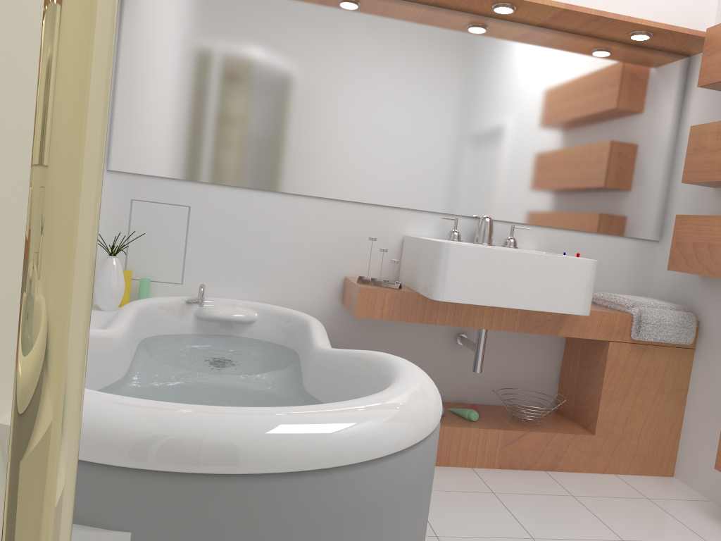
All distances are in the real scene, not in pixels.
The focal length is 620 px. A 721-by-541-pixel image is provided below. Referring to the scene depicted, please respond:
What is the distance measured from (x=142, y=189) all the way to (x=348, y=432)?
75.5 inches

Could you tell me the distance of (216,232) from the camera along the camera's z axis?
266cm

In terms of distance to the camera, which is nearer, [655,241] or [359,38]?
[359,38]

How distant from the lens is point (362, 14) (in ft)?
8.77

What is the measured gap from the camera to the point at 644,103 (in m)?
2.96

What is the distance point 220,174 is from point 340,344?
0.91 m

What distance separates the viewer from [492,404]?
2.98m

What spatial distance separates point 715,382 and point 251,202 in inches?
82.4

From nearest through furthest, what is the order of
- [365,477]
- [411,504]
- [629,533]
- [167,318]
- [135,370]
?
1. [365,477]
2. [411,504]
3. [135,370]
4. [629,533]
5. [167,318]

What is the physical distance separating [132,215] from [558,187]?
1905 mm

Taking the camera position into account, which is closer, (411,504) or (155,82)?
(411,504)

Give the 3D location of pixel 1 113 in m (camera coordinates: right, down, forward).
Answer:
(-0.10, -0.05, 0.18)

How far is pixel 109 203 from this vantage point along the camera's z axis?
2.57 metres

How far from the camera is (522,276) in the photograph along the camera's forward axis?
92.7 inches

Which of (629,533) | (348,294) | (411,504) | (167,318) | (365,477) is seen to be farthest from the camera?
(348,294)

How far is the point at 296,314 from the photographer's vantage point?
2.49m

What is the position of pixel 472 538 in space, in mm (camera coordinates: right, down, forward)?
(361, 860, 2005)

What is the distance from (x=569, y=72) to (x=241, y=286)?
178 centimetres

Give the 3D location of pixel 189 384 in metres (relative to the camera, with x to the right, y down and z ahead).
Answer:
(-0.50, 0.33, 1.83)

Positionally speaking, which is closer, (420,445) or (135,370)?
(420,445)

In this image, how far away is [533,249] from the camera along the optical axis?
2.94m

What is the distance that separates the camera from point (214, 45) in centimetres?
258

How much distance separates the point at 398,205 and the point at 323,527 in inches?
76.9
